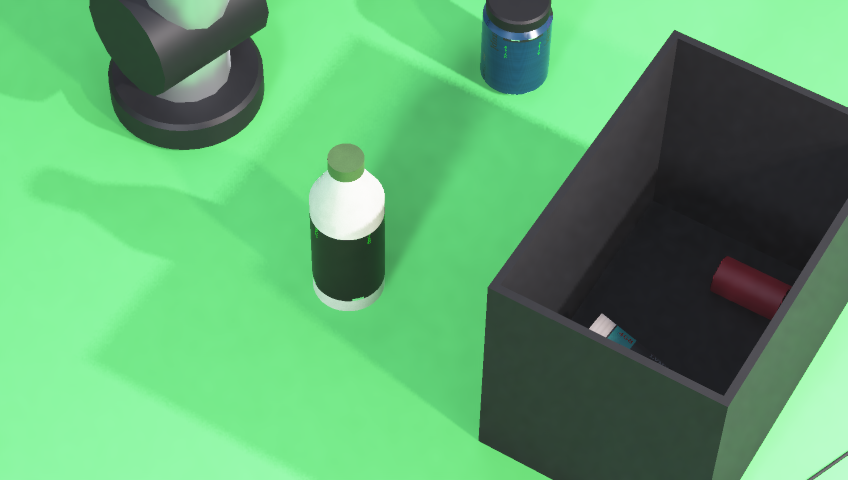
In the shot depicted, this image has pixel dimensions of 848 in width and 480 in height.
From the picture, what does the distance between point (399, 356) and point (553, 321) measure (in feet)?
0.886

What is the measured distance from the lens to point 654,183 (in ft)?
6.584

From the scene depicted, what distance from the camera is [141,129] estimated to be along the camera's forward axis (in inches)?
80.71

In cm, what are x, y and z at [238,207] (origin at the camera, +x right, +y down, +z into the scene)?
(-16.4, -2.9, 202.5)

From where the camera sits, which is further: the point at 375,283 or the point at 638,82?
the point at 375,283

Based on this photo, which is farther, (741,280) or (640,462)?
(741,280)

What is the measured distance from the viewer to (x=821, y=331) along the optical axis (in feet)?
6.255

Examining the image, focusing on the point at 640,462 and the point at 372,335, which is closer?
the point at 640,462

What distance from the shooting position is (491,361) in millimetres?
1783

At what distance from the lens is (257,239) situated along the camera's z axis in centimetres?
200.4

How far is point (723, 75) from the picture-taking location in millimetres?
1858

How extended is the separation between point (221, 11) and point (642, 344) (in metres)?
0.457

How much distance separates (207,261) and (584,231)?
0.343 metres

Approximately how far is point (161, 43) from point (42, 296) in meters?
0.240

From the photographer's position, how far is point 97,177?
2042mm

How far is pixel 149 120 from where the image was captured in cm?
203.8

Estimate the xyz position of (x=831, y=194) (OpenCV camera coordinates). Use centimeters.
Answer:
(33.6, -3.8, 189.2)
